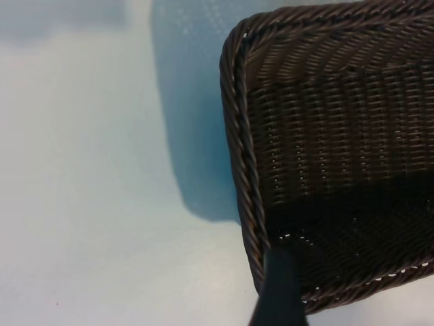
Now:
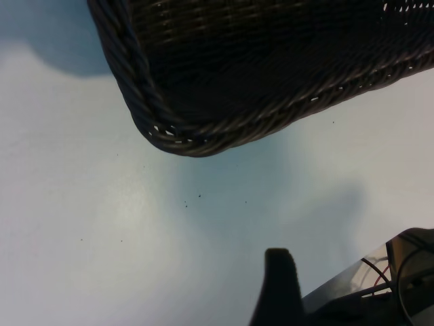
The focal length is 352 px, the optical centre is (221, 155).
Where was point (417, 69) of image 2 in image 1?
out of view
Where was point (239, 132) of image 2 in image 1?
[330, 299]
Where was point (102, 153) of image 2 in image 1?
[218, 276]
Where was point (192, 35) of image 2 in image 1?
[297, 198]
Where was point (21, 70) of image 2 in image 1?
[177, 215]
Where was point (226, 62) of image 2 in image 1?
[321, 218]
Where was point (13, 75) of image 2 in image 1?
[172, 219]
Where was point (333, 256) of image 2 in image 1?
out of view
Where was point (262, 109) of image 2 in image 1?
[349, 282]
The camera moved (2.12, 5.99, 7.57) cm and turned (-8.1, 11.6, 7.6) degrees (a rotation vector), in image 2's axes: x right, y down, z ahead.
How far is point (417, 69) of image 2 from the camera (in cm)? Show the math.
In image 1: out of view, so can't triangulate
Depth by eye ≈ 20.0 cm
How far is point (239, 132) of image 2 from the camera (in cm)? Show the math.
In image 1: (330, 299)
Lens distortion: small
Without the rotation = (330, 299) rotated by (8.1, -11.6, -7.6) degrees = (266, 229)
Disparity in y = 229 - 132 = 97 px
Pixels from centre = 229 - 155 = 74 px
Depth = (focal length × move down - pixels from centre × move ahead) / disparity = (352 × 5.99 - 74 × 7.57) / 97 = (2108.48 - 560.18) / 97 = 1548.3 / 97 = 16.0 cm
